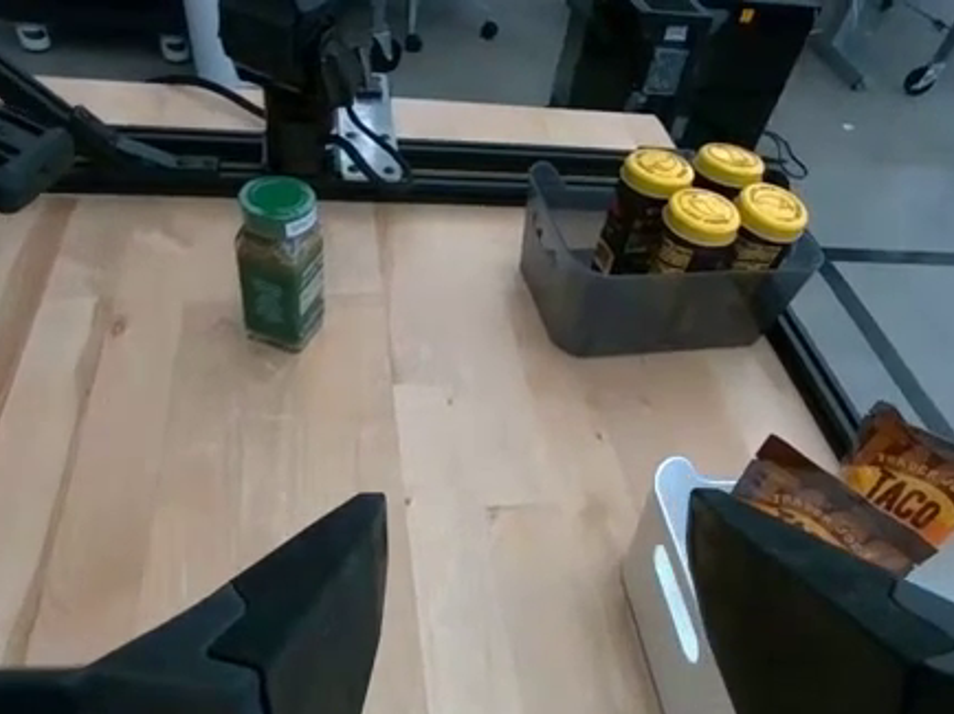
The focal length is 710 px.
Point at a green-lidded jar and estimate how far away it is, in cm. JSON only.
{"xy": [278, 238], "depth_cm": 41.9}
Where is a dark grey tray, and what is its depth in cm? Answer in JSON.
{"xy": [625, 315], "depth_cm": 48.9}
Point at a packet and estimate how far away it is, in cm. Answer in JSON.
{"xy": [785, 484], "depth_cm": 33.1}
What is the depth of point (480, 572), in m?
0.397
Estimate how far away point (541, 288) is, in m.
0.526
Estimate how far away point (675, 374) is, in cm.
52.4
